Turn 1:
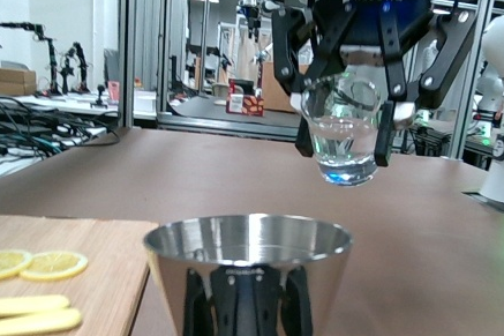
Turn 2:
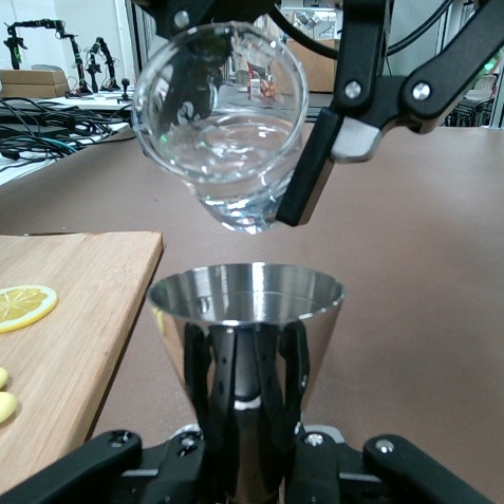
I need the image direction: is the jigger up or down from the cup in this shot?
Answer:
down
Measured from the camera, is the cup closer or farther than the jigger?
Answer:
farther
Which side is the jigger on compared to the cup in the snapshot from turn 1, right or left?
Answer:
left
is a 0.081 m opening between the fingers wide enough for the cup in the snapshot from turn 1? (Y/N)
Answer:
Y
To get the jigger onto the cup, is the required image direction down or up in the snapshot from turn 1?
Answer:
up
